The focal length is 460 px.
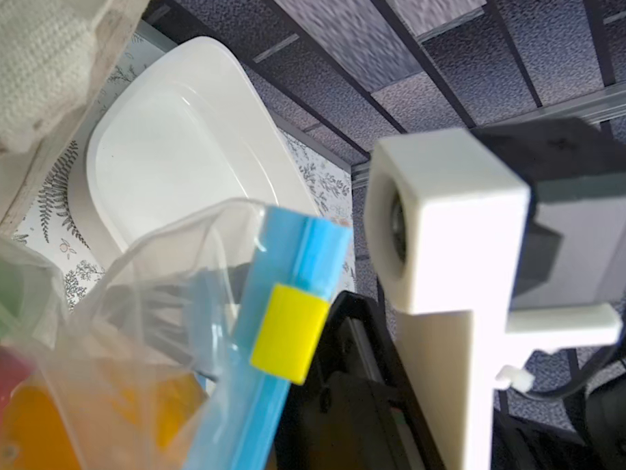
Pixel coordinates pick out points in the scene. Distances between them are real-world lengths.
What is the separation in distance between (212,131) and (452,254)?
0.499 m

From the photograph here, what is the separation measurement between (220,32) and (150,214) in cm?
25.9

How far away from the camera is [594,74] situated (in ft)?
2.598

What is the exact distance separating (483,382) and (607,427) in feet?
0.246

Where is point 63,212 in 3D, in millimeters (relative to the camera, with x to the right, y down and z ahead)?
(-231, -20, 387)

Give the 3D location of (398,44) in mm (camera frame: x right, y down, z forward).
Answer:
(103, -237, 670)

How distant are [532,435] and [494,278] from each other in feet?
0.304

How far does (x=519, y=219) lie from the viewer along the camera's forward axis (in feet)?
0.353

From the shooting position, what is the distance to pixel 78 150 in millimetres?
407

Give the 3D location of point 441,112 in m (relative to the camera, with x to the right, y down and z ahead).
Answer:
(0.193, -0.187, 0.843)

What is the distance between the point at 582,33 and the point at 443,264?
0.706 m

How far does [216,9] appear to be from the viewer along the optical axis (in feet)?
1.812

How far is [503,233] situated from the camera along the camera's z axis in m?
0.108

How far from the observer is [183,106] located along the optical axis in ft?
1.757

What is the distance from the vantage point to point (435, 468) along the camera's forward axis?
0.140m

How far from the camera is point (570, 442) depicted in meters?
0.184

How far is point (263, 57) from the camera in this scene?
2.130ft
